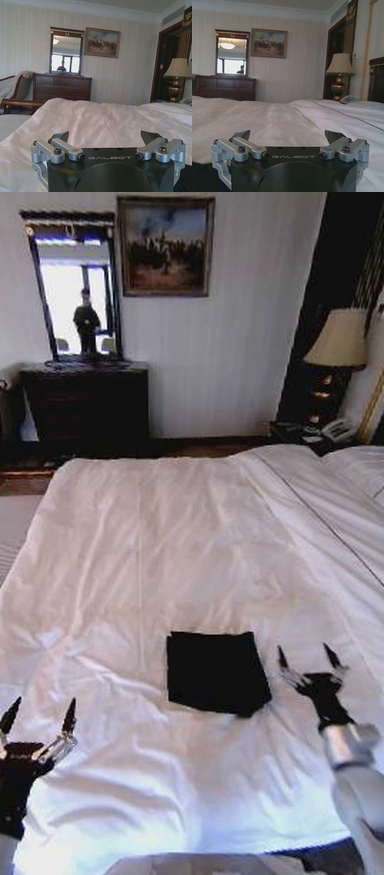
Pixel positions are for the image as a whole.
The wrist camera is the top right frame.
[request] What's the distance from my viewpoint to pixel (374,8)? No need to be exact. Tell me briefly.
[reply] In camera coordinates, pixel (374,8) has a depth of 2.1 m.
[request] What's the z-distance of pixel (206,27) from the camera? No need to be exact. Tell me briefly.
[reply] Along the camera's viewing axis, pixel (206,27) is 3.4 m out.
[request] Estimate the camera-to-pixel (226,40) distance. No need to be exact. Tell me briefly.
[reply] Pixel (226,40) is at a depth of 3.4 m.
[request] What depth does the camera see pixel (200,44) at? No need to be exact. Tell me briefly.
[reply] Pixel (200,44) has a depth from the camera of 3.4 m.
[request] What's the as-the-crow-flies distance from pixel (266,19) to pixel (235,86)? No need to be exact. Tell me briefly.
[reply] As the crow flies, pixel (266,19) to pixel (235,86) is 1.7 m.
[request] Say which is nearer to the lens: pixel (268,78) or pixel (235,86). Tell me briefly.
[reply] Of pixel (235,86) and pixel (268,78), the one nearer the lens is pixel (235,86).
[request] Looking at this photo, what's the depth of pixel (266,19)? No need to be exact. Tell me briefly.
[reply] Pixel (266,19) lies at roughly 3.5 m from the camera.
